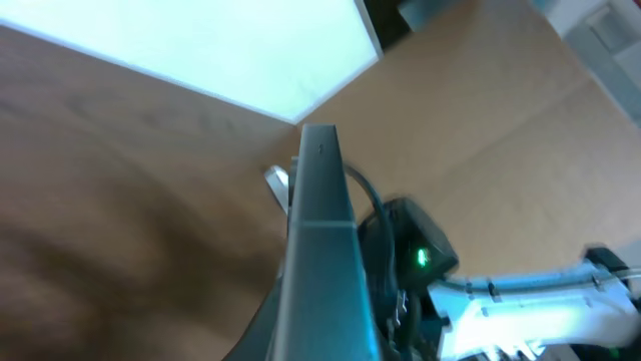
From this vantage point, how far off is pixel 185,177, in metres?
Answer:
0.475
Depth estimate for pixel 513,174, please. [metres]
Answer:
0.930
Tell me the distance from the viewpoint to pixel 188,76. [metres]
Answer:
0.609
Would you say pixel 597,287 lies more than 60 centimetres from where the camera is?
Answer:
no
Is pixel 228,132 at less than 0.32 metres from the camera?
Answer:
no
